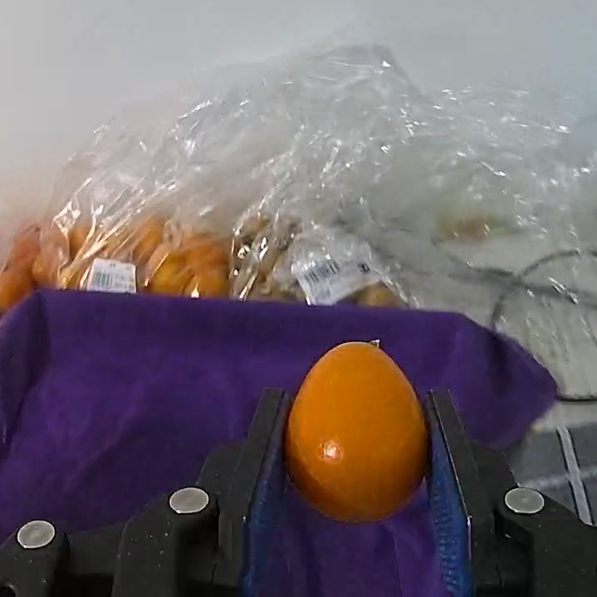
### How far should the jaws open to grab the smooth orange fruit at pixel (x=357, y=441)?
2.8 centimetres

### Give me the depth of the purple towel at pixel (x=113, y=396).
30.5 centimetres

### Length of the straight line joining the smooth orange fruit at pixel (x=357, y=441) and the purple towel at pixel (x=113, y=396)?
26.9 centimetres

